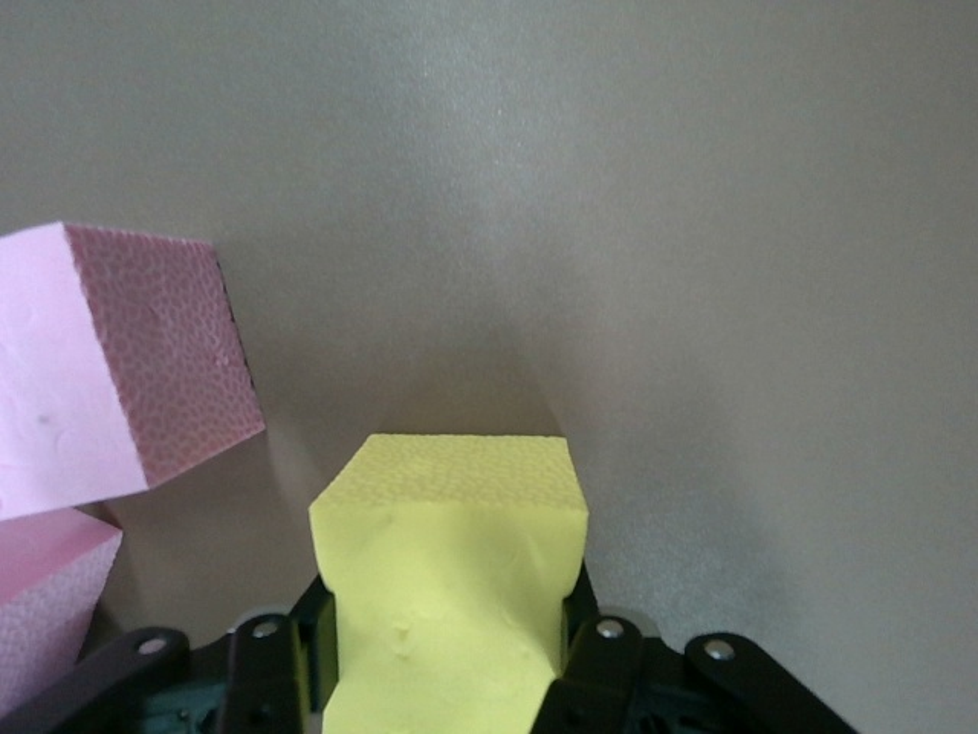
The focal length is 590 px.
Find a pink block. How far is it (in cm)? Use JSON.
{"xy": [127, 389], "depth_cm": 13.0}
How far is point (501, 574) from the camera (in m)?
0.12
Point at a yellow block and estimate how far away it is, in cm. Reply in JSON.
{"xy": [450, 535], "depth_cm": 12.2}
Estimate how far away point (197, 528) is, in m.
0.19
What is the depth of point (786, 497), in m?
0.18
